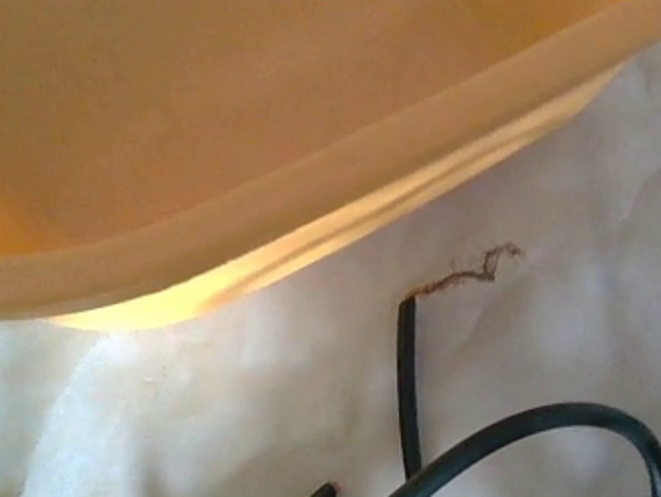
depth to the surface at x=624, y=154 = 16 centimetres
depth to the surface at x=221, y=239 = 8 centimetres
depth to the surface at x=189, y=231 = 8 centimetres
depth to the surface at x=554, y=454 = 14 centimetres
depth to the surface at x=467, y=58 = 16 centimetres
